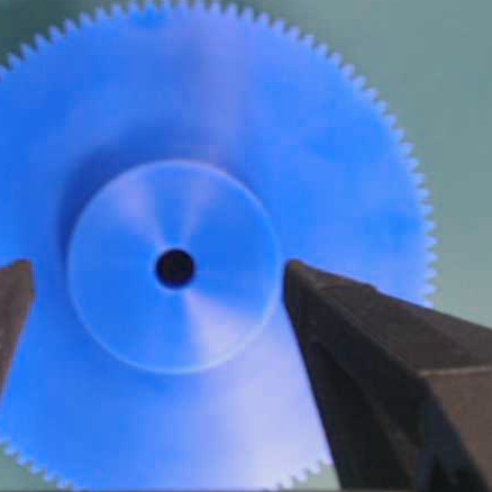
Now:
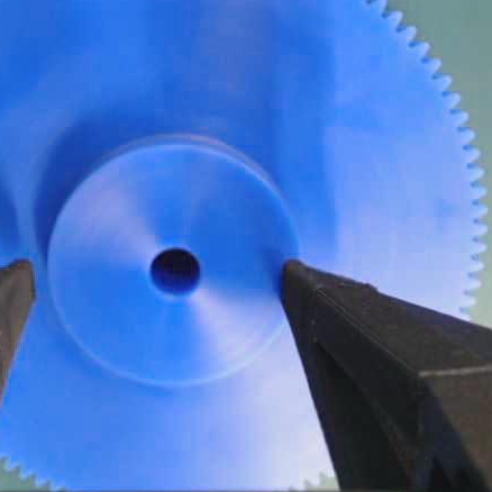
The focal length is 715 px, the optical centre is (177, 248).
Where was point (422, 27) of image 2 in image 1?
[379, 85]
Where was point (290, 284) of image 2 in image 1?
on the gripper
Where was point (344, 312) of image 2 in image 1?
on the gripper
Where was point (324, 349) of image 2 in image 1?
on the gripper
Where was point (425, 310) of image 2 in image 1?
on the gripper
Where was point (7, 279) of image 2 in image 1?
on the gripper
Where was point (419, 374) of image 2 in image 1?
on the gripper
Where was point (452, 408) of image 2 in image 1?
on the gripper
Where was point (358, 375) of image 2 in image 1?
on the gripper
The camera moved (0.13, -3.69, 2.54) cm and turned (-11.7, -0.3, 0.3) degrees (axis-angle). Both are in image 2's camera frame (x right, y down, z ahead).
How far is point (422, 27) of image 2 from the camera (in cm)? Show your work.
Same point in image 1: (379, 85)
Lens distortion: small
Without the rotation = (379, 85) rotated by (11.7, 0.3, -0.3) degrees = (396, -80)
Disparity in y = -80 - 27 = -107 px
Pixels from centre = -80 - 248 = -328 px
Depth = (focal length * move down - pixels from centre * move ahead) / disparity = (715 * (-3.69) - (-328) * 2.54) / (-107) = (-2638.35 - (-833.12)) / (-107) = -1805.23 / (-107) = 16.9 cm
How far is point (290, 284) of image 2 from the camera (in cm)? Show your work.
Same point in image 1: it moves with the camera, so can't triangulate
Depth by eye: about 15.3 cm
